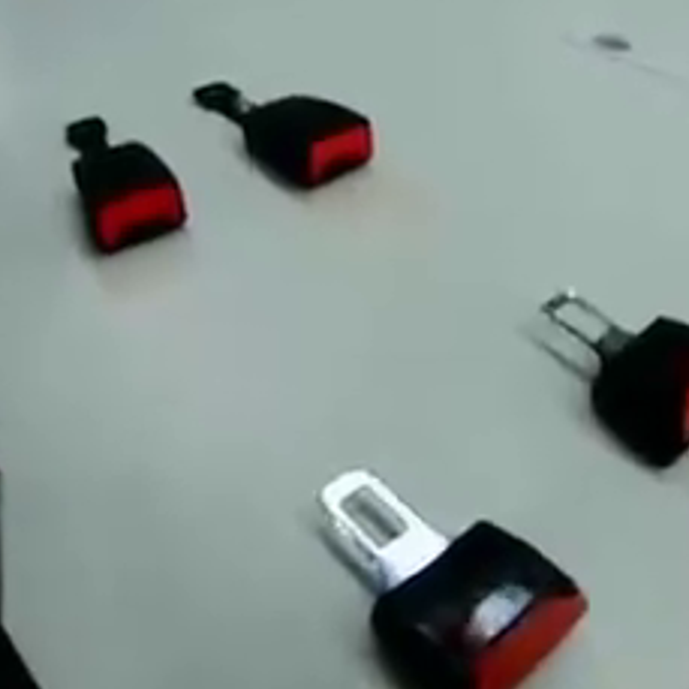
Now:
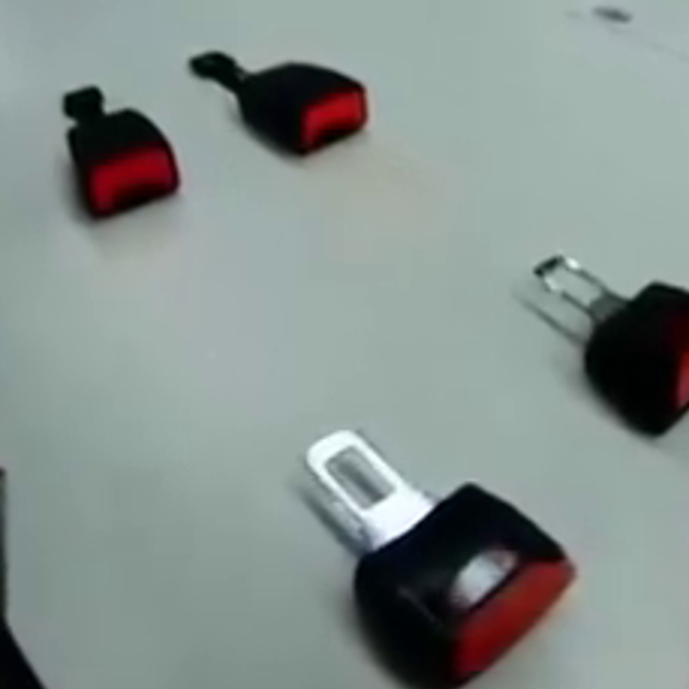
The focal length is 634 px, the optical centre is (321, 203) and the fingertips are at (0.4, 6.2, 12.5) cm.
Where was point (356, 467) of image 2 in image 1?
[371, 506]
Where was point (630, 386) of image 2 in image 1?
[637, 421]
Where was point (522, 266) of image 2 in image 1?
[529, 303]
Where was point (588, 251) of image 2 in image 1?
[591, 283]
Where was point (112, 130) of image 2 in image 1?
[117, 163]
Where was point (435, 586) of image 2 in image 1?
[452, 621]
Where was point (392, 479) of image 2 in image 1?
[407, 517]
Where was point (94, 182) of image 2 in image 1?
[101, 215]
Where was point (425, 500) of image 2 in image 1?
[440, 538]
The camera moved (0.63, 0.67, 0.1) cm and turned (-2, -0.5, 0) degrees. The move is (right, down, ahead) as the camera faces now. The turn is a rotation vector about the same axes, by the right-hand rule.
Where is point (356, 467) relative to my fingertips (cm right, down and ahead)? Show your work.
Match in image 1: (371, 506)
Lens distortion: too large to triangulate
Estimated depth ≈ 19.6 cm
Right of the camera ≈ 1.1 cm
Down from the camera ≈ 8.7 cm
From the fingertips = (right, down, depth) − fingertips = (1.1, 8.7, 19.6) − (0.4, 6.2, 12.5) = (0.7, 2.5, 7.1) cm
Between the fingers? no
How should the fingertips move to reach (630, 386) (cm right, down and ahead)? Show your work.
Match in image 1: (637, 421)
Lens distortion: too large to triangulate
Estimated depth ≈ 20.3 cm
Right of the camera ≈ 11.1 cm
Down from the camera ≈ 6.6 cm
From the fingertips = (right, down, depth) − fingertips = (11.1, 6.6, 20.3) − (0.4, 6.2, 12.5) = (10.7, 0.4, 7.8) cm
Between the fingers? no
